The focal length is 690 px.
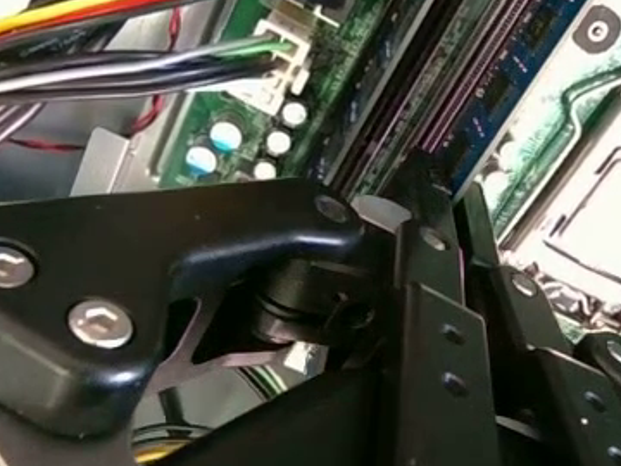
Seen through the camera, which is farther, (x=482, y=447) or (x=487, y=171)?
(x=487, y=171)

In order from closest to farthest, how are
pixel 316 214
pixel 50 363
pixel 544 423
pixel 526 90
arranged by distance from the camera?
1. pixel 50 363
2. pixel 544 423
3. pixel 316 214
4. pixel 526 90

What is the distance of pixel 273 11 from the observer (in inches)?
5.86

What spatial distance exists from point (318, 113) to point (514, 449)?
0.343ft

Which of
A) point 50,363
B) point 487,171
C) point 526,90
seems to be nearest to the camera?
point 50,363

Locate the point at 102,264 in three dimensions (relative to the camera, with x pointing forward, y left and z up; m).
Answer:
(0.084, 0.024, -0.004)

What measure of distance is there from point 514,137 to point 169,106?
3.65 inches

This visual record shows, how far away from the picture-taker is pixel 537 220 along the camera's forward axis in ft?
0.603

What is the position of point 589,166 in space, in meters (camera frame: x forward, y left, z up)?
(0.174, -0.074, 0.018)

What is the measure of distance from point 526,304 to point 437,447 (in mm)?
56

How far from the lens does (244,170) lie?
0.181 metres

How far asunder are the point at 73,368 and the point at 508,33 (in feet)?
0.421

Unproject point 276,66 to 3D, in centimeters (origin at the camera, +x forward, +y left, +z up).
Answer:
(15.1, 0.7, 3.6)

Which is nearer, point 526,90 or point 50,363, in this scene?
point 50,363

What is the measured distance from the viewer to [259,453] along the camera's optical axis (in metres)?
0.074

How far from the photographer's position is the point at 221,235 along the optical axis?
0.098 m

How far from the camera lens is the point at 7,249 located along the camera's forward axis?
0.263 feet

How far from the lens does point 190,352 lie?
0.350 ft

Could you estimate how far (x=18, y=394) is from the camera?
2.88 inches

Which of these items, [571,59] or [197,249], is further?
[571,59]

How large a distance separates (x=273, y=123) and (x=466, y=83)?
0.049 metres

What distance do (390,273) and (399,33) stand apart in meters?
0.065

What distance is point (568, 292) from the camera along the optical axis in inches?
7.71
